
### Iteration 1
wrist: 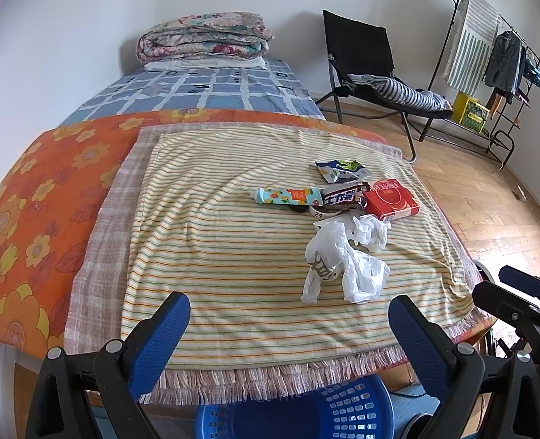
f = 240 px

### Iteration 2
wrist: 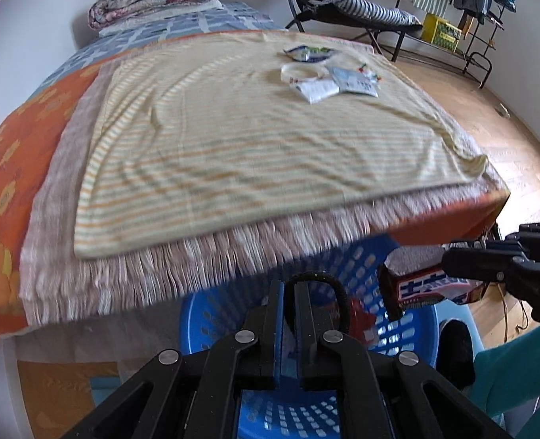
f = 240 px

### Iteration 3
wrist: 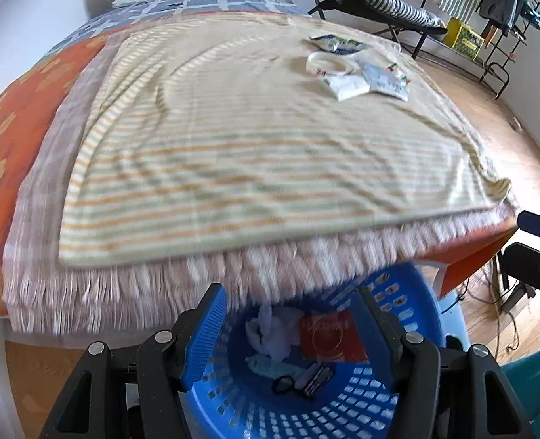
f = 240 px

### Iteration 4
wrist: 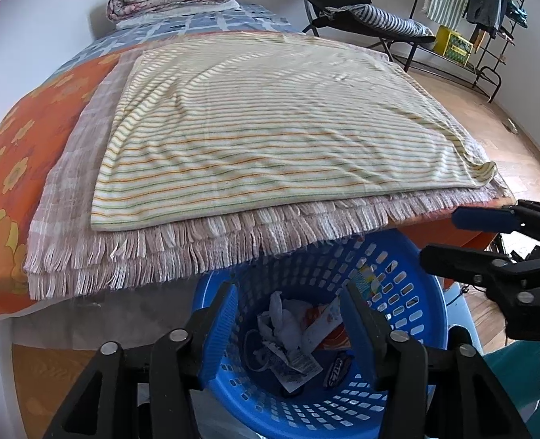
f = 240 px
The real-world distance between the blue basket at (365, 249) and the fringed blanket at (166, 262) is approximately 236 mm.
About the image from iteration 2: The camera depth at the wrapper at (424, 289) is 130 mm.
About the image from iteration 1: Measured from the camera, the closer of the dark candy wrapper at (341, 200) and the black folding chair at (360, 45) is the dark candy wrapper.
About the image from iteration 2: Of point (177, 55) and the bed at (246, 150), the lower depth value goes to the bed at (246, 150).
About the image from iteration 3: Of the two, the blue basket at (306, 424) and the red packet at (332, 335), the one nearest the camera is the blue basket.
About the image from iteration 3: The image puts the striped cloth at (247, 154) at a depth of 183 mm.
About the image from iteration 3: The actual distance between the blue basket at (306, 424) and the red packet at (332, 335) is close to 142 mm.
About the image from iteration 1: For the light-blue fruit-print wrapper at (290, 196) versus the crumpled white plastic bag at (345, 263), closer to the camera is the crumpled white plastic bag.
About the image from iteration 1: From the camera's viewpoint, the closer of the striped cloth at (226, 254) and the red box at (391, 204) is the striped cloth.
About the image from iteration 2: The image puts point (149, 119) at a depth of 242 mm.
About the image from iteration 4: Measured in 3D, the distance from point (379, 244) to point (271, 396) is 278 mm.
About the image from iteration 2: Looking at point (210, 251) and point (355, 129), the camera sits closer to point (210, 251).
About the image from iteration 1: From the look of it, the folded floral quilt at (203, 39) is 1005 mm from the camera.
